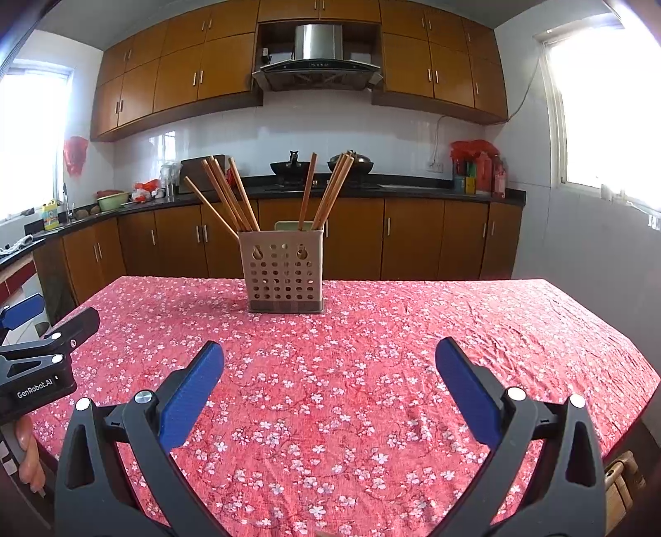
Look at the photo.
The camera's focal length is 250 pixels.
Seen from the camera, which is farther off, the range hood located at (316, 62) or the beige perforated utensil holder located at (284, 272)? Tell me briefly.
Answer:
The range hood is deeper.
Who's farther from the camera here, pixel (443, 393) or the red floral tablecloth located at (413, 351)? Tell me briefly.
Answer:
The red floral tablecloth located at (413, 351), it's more distant.
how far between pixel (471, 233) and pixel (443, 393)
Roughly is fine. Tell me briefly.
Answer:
~161cm
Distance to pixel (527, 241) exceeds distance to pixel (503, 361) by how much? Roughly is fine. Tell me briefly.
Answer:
That's about 123cm.
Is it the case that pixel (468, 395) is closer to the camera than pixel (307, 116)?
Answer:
yes
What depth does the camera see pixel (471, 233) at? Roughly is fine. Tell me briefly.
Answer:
About 156cm.
